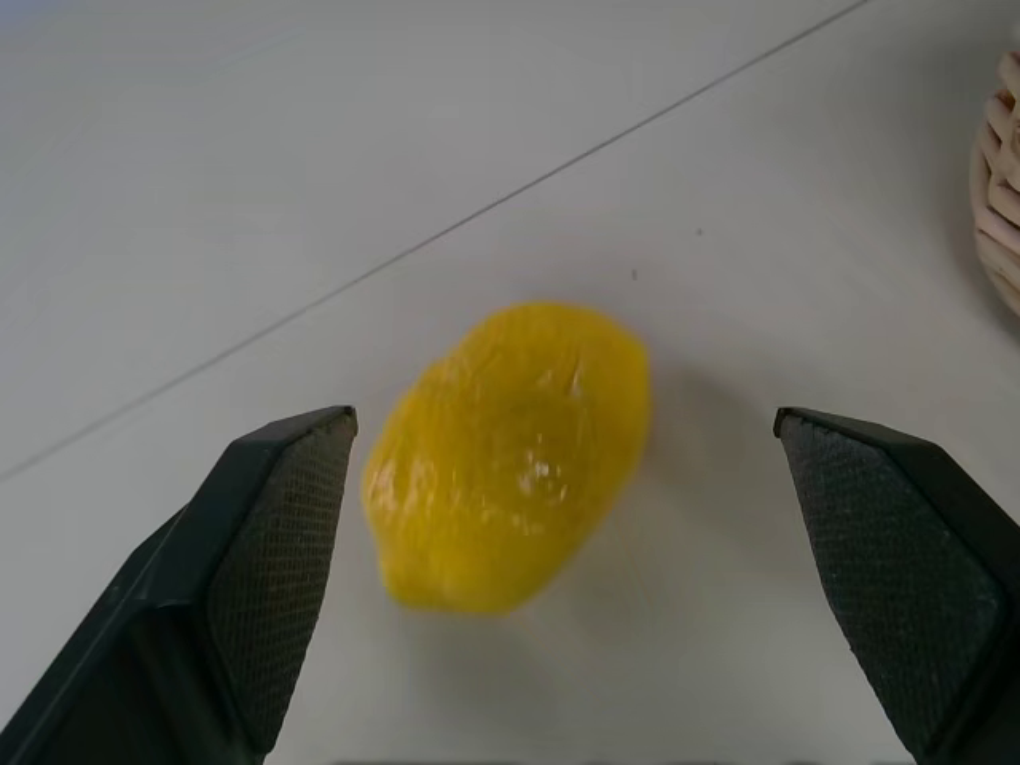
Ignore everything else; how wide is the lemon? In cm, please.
4.7 cm
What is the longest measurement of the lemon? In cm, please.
7.2 cm
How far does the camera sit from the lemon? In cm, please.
12.0 cm
